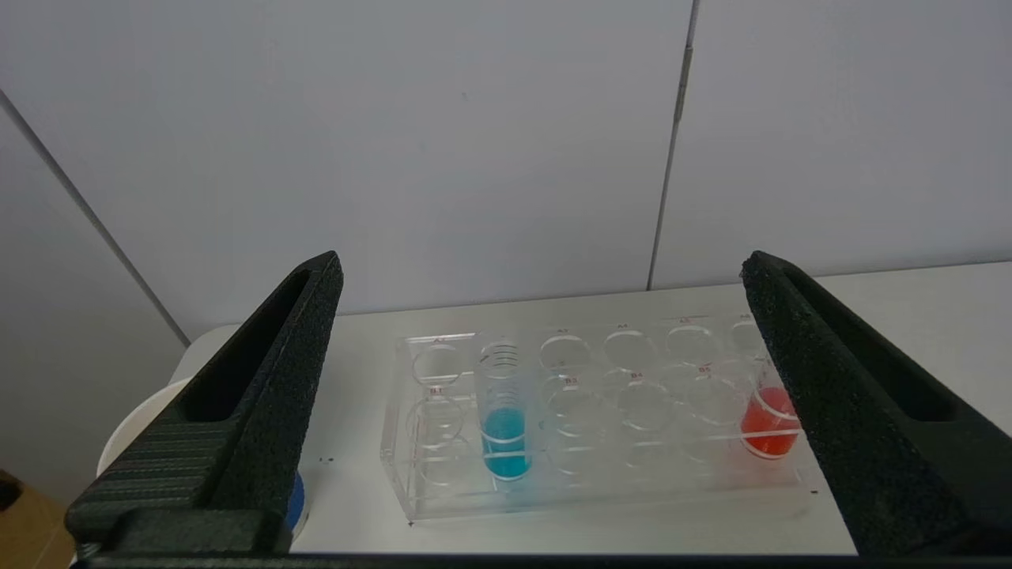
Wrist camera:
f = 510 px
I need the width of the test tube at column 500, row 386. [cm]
2.8
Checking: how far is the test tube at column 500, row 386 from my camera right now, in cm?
31.4
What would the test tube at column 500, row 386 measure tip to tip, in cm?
8.3
